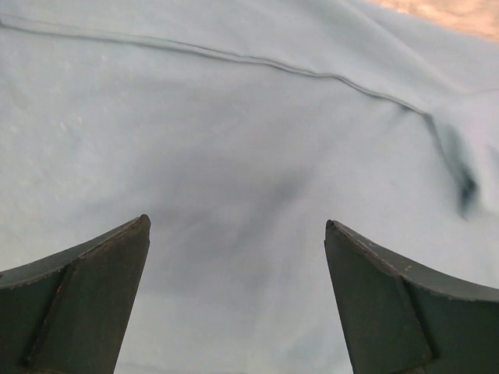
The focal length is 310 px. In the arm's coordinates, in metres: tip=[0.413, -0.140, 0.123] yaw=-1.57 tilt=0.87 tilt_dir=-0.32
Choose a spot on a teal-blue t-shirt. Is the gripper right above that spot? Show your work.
Teal-blue t-shirt: pixel (234, 117)
Going straight down, the gripper lands at: (195, 200)
Error right in the image ≈ 0.032 m
Error up in the image ≈ 0.071 m
Image right, in the arm's axes = (cos(yaw), sin(yaw)) = (cos(-1.57), sin(-1.57)) = (0.001, -1.000)
Image up, in the arm's axes = (-sin(yaw), cos(yaw)) = (1.000, 0.001)
Move = error right * image right + error up * image up = 0.032 * (0.001, -1.000) + 0.071 * (1.000, 0.001) = (0.071, -0.032) m
Goal = tip + move = (0.413, -0.140) + (0.071, -0.032) = (0.484, -0.172) m
Length of the move = sqrt(0.071^2 + (-0.032)^2) = 0.078 m
Lined up (within 0.02 m)? 0.078 >= 0.02, so no
